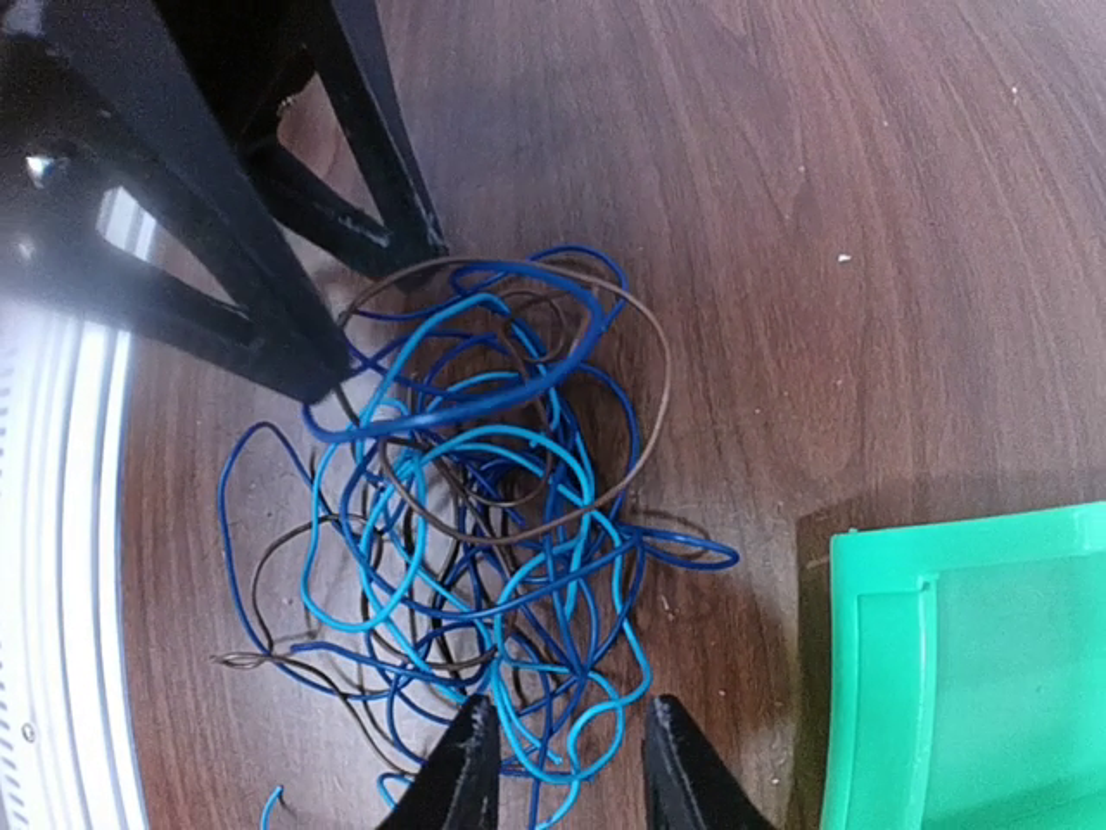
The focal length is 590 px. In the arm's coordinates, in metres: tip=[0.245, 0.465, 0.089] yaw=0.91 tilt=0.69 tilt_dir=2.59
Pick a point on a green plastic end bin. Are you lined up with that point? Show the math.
Green plastic end bin: at (970, 718)
Going straight down, the gripper lands at: (594, 663)
Gap right in the picture ≈ 0.123 m
Gap up in the picture ≈ -0.032 m
Picture right, in the arm's axes = (cos(yaw), sin(yaw)) = (cos(0.91), sin(0.91)) = (0.614, 0.790)
Picture up, in the arm's axes = (-sin(yaw), cos(yaw)) = (-0.790, 0.614)
Move = gap right × picture right + gap up × picture up = 0.123 × (0.614, 0.790) + (-0.032) × (-0.790, 0.614) = (0.101, 0.078) m
New position = tip + move = (0.245, 0.465) + (0.101, 0.078) = (0.346, 0.543) m
Distance to move = √(0.101² + 0.078²) = 0.128 m
Lined up (within 0.02 m)? 0.128 ≥ 0.02, so no
